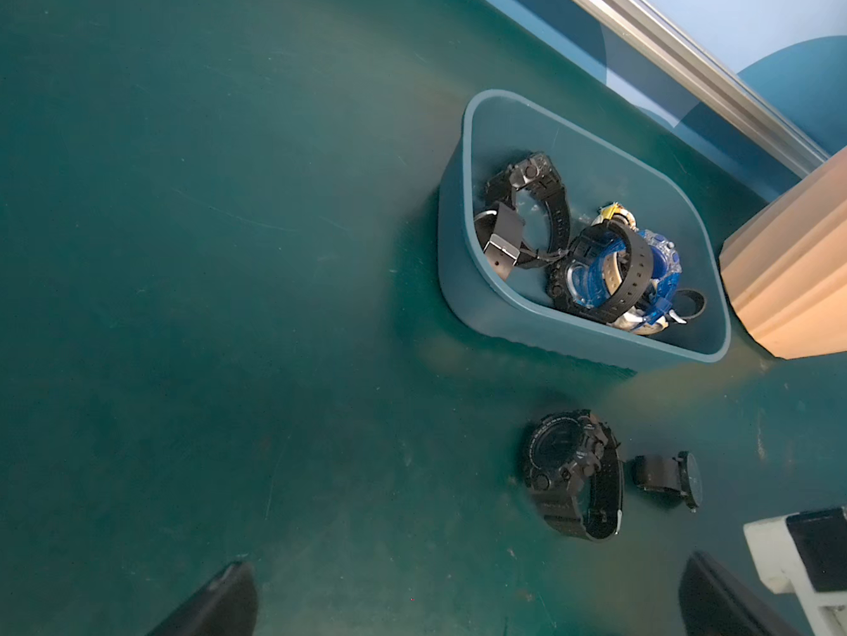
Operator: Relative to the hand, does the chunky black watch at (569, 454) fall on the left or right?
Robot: Right.
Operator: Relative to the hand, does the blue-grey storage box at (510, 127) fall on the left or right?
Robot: Right.
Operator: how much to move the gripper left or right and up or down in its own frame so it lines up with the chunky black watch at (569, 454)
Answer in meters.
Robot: 0.06 meters to the right, 0.09 meters down.
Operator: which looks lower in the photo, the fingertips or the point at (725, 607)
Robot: The point at (725, 607).
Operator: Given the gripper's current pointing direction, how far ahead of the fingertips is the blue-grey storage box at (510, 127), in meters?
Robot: 0.27 meters.
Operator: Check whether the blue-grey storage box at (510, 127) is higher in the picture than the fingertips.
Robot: Yes.
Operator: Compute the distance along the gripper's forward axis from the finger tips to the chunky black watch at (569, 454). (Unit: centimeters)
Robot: 12 centimeters.
